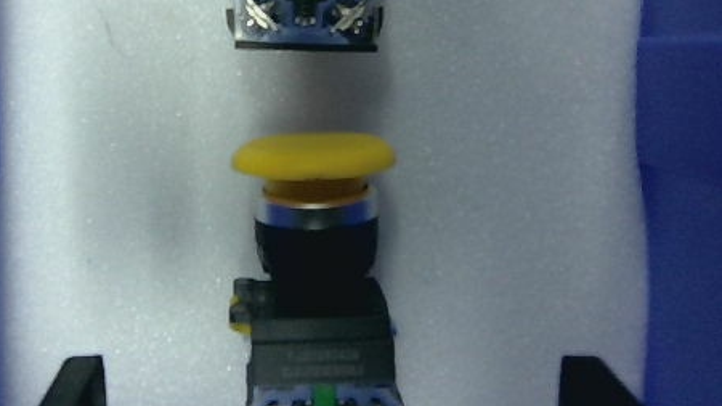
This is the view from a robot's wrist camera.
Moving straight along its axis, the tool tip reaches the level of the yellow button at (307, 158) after 1.7 centimetres.
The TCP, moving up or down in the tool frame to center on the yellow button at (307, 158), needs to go 4.3 centimetres up.
